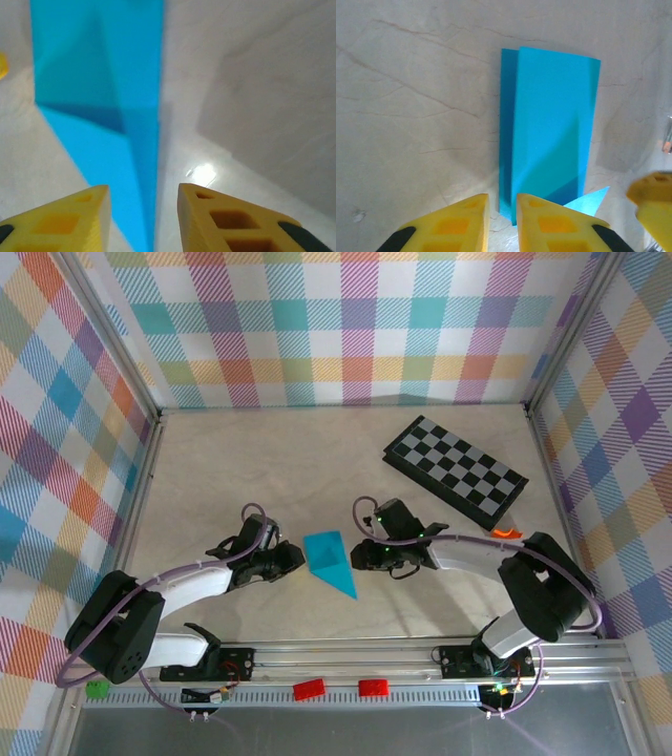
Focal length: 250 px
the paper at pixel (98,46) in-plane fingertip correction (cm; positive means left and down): (2.6, -3.8)
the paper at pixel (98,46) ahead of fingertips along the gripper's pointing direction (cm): 7.8
